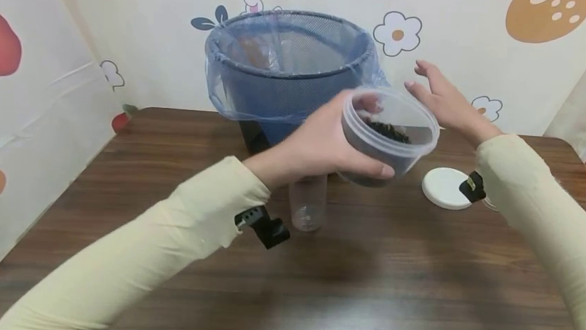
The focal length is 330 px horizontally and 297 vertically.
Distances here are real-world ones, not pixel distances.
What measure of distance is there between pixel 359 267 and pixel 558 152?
0.566m

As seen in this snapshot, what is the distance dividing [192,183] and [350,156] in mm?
138

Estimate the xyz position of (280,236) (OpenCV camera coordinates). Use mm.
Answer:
(-12, 77, 330)

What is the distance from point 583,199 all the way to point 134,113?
95.0 centimetres

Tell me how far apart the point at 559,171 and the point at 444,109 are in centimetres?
46.0

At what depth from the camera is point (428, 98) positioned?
388mm

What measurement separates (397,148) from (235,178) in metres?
0.145

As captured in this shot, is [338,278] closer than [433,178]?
Yes

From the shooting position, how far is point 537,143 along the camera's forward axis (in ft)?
2.222

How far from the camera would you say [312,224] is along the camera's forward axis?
1.820 feet

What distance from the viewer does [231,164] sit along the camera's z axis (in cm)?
29.7

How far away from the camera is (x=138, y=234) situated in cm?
28.9

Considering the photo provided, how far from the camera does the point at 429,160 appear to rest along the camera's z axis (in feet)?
2.112

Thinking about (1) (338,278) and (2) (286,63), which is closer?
(1) (338,278)

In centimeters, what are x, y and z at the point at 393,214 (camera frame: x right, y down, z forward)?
(17.6, 9.6, 55.4)

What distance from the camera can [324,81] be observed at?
42.3cm

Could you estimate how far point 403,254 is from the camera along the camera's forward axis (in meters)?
0.491

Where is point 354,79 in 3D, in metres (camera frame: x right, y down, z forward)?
(0.083, -0.130, 0.432)

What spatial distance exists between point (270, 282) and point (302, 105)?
0.919 feet

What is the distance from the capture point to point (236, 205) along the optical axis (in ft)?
0.948
